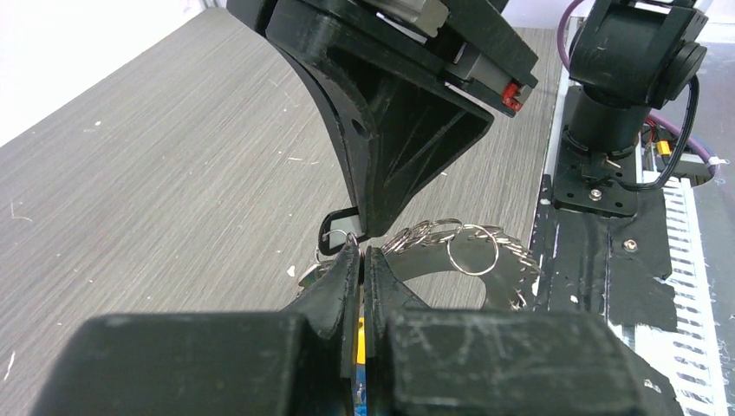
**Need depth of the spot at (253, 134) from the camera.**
Looks like 19 in.

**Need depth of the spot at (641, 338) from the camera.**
Looks like 10 in.

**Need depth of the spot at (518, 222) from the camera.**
Looks like 14 in.

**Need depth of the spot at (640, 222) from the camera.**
Looks like 13 in.

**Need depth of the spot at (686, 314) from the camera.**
Looks like 11 in.

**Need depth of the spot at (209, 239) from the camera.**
Looks like 15 in.

